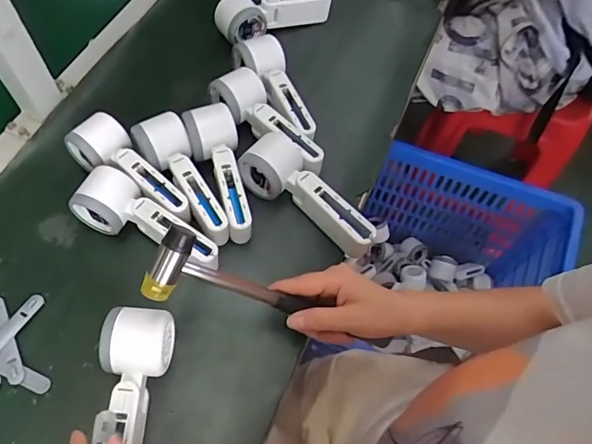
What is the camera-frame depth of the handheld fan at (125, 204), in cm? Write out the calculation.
Edges: (91, 171), (216, 268)
Actual span parallel to the image plane ≈ 16.4 cm
Span in the image = √((216 - 91)² + (268 - 171)²) = 158 px
Focal length ≈ 450 px
Depth = focal length · actual span / span in the image = 450 · 16.4 / 158 = 46.7 cm
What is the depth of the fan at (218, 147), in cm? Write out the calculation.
Edges: (205, 106), (244, 243)
Actual span parallel to the image plane ≈ 15.8 cm
Span in the image = √((244 - 205)² + (243 - 106)²) = 142 px
Depth = focal length · actual span / span in the image = 450 · 15.8 / 142 = 50.1 cm
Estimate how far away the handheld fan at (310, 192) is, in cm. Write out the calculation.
Edges: (252, 145), (358, 257)
Actual span parallel to the image plane ≈ 16.5 cm
Span in the image = √((358 - 252)² + (257 - 145)²) = 154 px
Depth = focal length · actual span / span in the image = 450 · 16.5 / 154 = 48.2 cm
